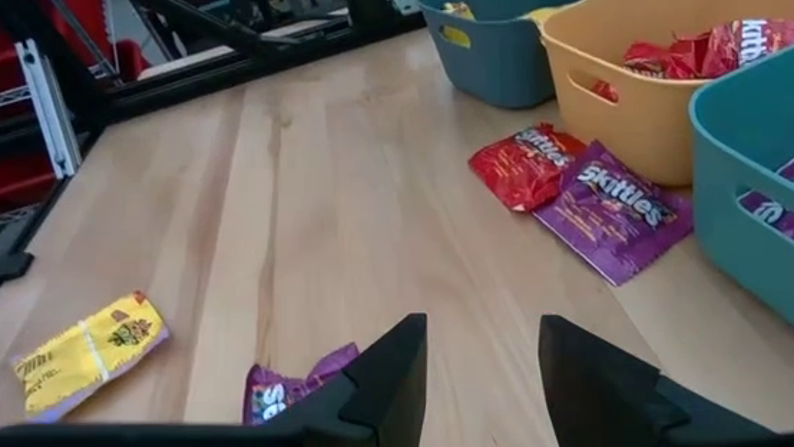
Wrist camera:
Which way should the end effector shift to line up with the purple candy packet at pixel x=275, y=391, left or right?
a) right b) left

b

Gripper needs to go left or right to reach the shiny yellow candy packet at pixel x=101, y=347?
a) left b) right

a

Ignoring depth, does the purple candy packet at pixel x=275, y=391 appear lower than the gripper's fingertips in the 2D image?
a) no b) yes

b

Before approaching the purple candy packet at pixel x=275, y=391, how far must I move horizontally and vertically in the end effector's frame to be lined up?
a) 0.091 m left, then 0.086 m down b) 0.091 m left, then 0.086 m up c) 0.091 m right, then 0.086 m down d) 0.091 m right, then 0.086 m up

a

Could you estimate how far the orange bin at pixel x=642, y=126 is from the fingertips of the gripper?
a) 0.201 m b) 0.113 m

a

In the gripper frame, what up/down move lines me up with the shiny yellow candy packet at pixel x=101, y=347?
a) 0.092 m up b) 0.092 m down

b

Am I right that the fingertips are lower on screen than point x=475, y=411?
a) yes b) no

b

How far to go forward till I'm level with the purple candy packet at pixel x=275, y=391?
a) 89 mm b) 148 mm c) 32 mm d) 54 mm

a

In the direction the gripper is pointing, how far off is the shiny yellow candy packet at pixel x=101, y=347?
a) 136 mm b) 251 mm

a

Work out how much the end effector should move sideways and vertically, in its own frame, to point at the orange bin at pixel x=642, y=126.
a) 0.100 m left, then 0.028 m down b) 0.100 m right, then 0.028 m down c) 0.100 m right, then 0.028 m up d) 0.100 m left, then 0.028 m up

c

